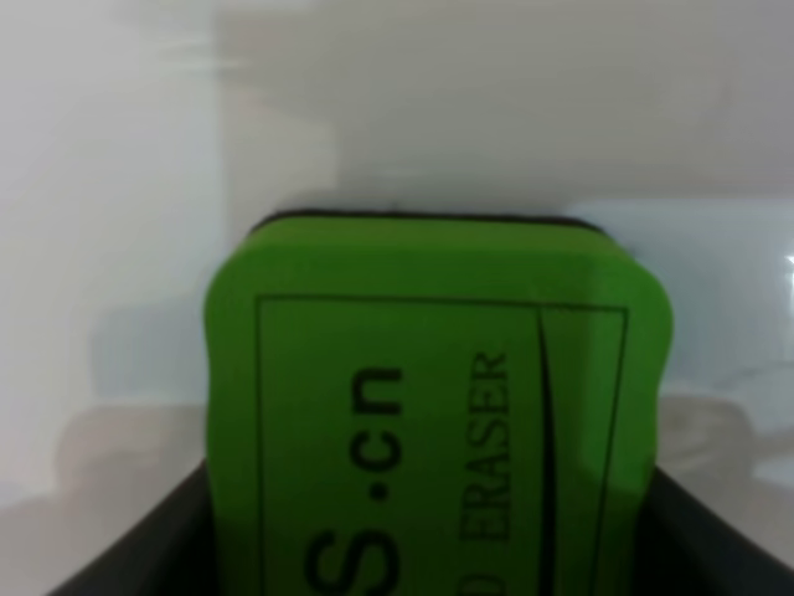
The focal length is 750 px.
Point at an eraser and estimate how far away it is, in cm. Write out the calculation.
Position in the image: (434, 422)
Edges: (209, 404), (655, 404)
Size in the image = 655 − 209 = 446 px
Real size ≈ 5.5 cm
Distance from the camera = focal length × real size / size in the image = 750 × 5.5 / 446 = 9.2 cm
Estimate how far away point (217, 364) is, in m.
0.09
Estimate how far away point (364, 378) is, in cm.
9.2
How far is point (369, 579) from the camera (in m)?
0.10
